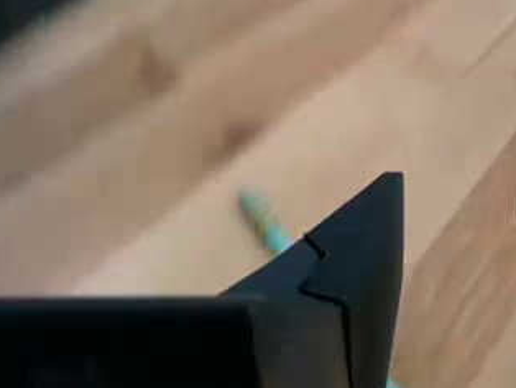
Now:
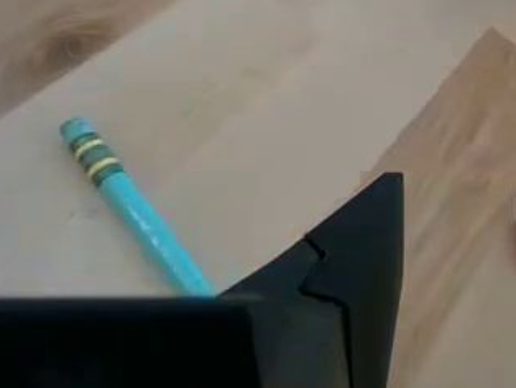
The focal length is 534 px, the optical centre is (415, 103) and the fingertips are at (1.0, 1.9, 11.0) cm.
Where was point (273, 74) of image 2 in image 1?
[372, 158]
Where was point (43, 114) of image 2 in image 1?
[226, 186]
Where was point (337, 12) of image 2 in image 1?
[415, 111]
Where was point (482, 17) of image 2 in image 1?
out of view
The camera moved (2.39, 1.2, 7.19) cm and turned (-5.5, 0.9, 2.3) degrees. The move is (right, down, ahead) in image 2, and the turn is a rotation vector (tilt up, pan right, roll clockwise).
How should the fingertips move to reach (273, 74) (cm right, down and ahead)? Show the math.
Match in image 1: (372, 158)
Lens distortion: small
Without the rotation = (372, 158) rotated by (5.5, -0.9, -2.3) degrees = (365, 108)
Shift in x = 365 − 273 = 92 px
Pixels from centre = 365 − 415 = -50 px
Depth = (focal length × move right − pixels from centre × move ahead) ÷ shift = (534 × 2.39 − (-50) × 7.19) ÷ 92 = (1276.26 − (-359.5)) ÷ 92 = 1635.76 ÷ 92 = 17.8 cm
Right of the camera = (x − centre x) × depth ÷ focal length = (273 − 415) × 17.8 ÷ 534 = -4.7 cm
Down from the camera = (y − centre y) × depth ÷ focal length = (74 − 103) × 17.8 ÷ 534 = -1.0 cm
From the fingertips = (right, down, depth) − fingertips = (-4.7, -1.0, 17.8) − (1.0, 1.9, 11.0) = (-5.7, -2.9, 6.8) cm
Would closing now pinch that exact spot? no
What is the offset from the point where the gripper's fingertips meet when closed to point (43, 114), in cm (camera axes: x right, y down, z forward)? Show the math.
Match in image 1: (226, 186)
Lens distortion: small
Without the rotation = (226, 186) rotated by (5.5, -0.9, -2.3) degrees = (221, 142)
Shift in x = 221 − 43 = 178 px
Pixels from centre = 221 − 415 = -194 px
Depth = (focal length × move right − pixels from centre × move ahead) ÷ shift = (534 × 2.39 − (-194) × 7.19) ÷ 178 = (1276.26 − (-1394.86)) ÷ 178 = 2671.12 ÷ 178 = 15.0 cm
Right of the camera ≈ -10.6 cm
Down from the camera ≈ 0.3 cm
From the fingertips = (right, down, depth) − fingertips = (-10.6, 0.3, 15.0) − (1.0, 1.9, 11.0) = (-11.6, -1.6, 4.0) cm
Would closing now pinch that exact spot? no
